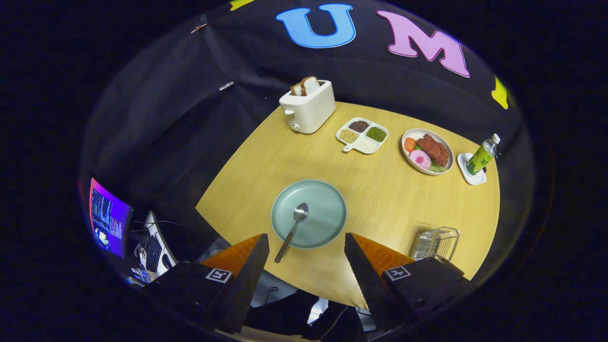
Q1. Camera distance of the white toaster at <308, 108>? Use a full sentence.
A1. As far as I can tell, the white toaster at <308, 108> is 0.476 metres from the camera.

Q2. depth of the spot at <244, 230> relative to the spot at <250, 252>, how much more
Use a full sentence.
A2. The depth of the spot at <244, 230> exceeds that of the spot at <250, 252> by 0.320 metres.

Q3. Estimate the distance from the camera to the metal spoon at <293, 228>. Use a full sentence.
A3. The range from the camera to the metal spoon at <293, 228> is 0.382 metres.

Q4. What is the distance between the camera and the pale green plate at <327, 204>? Use a full sentence.
A4. The camera sees the pale green plate at <327, 204> at a depth of 0.410 metres.

Q5. Work out how far the spot at <339, 92> is from the camera's viewpoint. Use a full sentence.
A5. The spot at <339, 92> appears at a camera distance of 0.646 metres.

Q6. Say the depth of the spot at <367, 145>. Use a full sentence.
A6. The range from the camera to the spot at <367, 145> is 0.489 metres.

